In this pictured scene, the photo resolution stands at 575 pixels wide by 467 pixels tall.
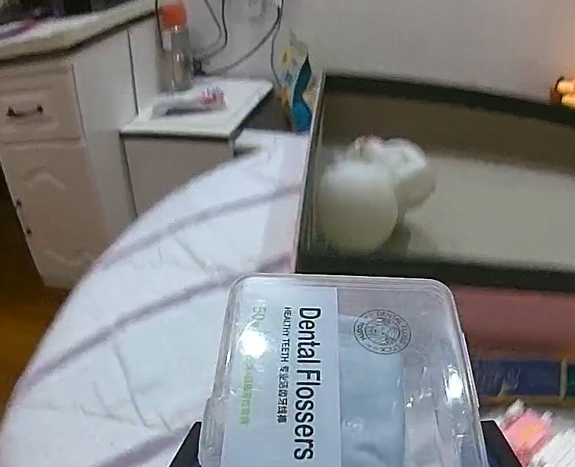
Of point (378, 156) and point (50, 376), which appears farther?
point (378, 156)

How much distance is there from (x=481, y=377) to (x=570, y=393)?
45 millimetres

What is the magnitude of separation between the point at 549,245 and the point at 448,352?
213 mm

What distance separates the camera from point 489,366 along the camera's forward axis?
0.18 metres

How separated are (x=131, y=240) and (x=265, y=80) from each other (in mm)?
1190

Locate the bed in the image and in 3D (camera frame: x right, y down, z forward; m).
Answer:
[103, 355], at (-0.084, 0.052, 0.201)

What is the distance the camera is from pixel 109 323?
0.712 feet

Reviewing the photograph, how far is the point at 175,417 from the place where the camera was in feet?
0.58

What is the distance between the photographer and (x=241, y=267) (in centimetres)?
25.3

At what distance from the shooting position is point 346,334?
0.11 meters

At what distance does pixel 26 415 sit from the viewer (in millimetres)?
176

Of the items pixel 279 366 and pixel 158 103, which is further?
pixel 158 103

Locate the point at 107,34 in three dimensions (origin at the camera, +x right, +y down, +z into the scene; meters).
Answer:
(-0.431, -0.480, 1.018)

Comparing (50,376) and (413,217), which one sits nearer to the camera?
(50,376)

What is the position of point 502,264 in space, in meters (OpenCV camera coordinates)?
(0.081, 0.010, 0.170)

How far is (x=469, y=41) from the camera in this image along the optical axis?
119.1 centimetres

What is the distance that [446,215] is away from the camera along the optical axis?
0.29m

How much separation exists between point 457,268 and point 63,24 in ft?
3.60
